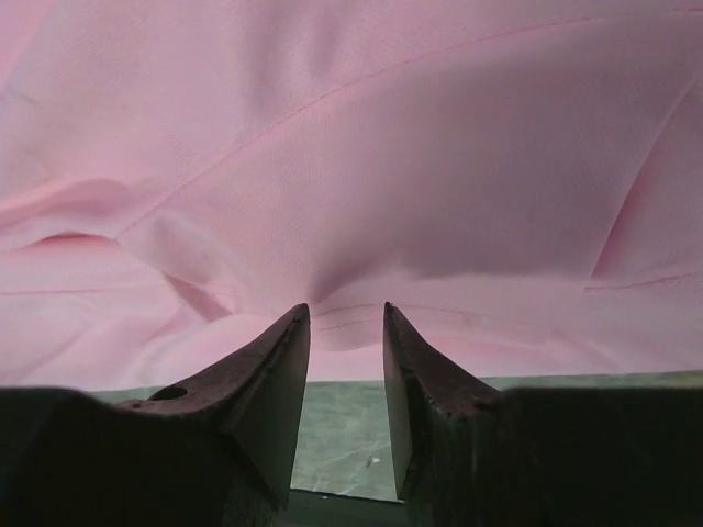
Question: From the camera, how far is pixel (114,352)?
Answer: 242 millimeters

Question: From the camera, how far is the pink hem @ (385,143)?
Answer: 137 millimeters

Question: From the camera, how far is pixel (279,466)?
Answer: 103 millimeters

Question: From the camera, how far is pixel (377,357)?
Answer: 213 millimeters

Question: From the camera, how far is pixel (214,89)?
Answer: 134 millimeters

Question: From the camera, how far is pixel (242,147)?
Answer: 145 millimeters

